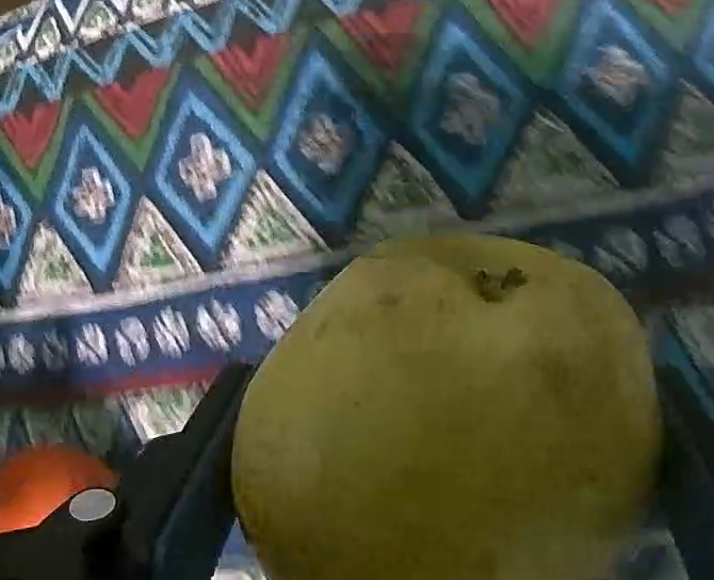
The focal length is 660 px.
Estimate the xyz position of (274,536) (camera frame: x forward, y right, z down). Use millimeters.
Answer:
(94, -13, 37)

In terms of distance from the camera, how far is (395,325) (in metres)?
0.090

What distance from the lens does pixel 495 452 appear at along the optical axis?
0.276 ft

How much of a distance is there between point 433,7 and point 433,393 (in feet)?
0.342

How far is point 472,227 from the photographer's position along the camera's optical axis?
15.4 centimetres

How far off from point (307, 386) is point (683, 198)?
101 mm

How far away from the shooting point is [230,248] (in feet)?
0.553

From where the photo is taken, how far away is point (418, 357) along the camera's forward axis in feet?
0.287

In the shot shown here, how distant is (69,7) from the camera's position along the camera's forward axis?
0.169m

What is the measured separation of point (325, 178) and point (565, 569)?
0.354 feet

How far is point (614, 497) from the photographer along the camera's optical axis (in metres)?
0.089

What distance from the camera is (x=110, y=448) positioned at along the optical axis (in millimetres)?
176

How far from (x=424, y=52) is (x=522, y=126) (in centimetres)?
3.0

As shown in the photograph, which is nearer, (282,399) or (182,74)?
(282,399)

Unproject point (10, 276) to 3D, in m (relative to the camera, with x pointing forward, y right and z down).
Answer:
(0.185, -0.109, -0.001)

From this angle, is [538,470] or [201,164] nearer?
[538,470]

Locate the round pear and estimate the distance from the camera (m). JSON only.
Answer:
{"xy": [448, 439], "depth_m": 0.085}

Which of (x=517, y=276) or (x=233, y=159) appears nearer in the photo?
(x=517, y=276)
